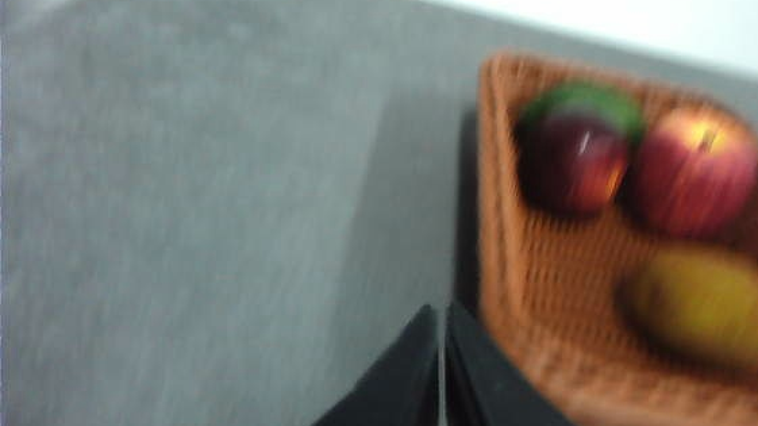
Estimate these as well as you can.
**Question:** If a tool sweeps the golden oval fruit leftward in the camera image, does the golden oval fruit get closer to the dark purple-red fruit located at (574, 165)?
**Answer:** Yes

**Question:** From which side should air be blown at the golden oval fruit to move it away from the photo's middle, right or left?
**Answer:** Left

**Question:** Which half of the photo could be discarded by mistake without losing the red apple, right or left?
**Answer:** Left

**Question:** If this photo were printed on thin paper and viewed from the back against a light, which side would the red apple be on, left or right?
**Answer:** Left

